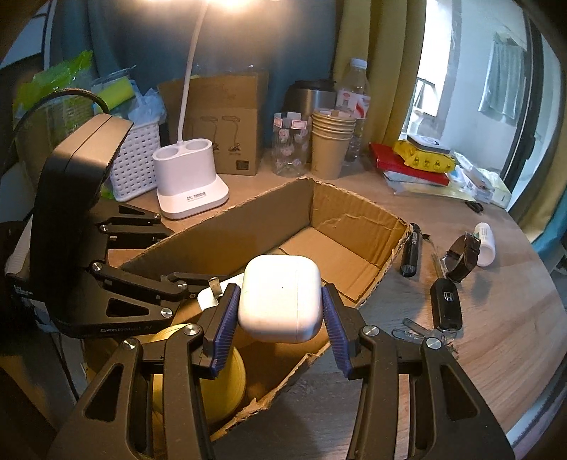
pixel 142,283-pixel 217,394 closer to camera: Pixel 217,394.
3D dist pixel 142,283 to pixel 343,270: 183 mm.
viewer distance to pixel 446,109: 1441 mm.
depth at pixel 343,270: 218 mm.
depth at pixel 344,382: 138 mm.
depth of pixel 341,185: 366 mm.
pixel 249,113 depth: 295 mm.
